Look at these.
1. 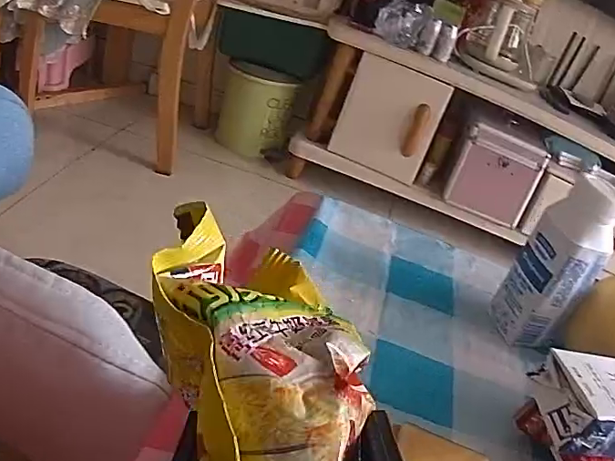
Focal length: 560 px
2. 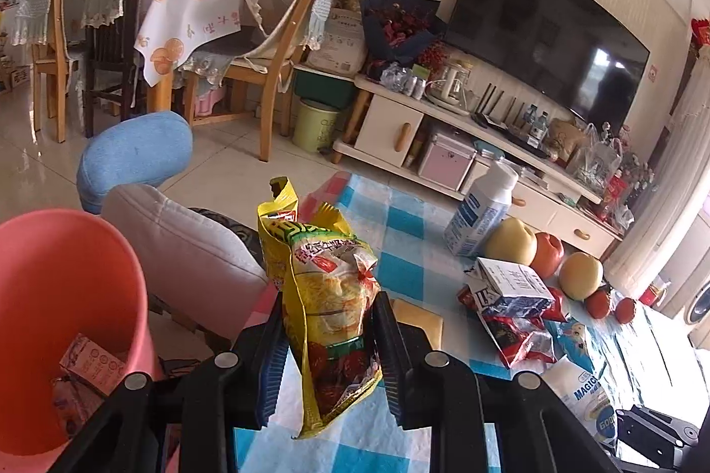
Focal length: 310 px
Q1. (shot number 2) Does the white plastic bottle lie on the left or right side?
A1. right

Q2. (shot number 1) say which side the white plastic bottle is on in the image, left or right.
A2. right

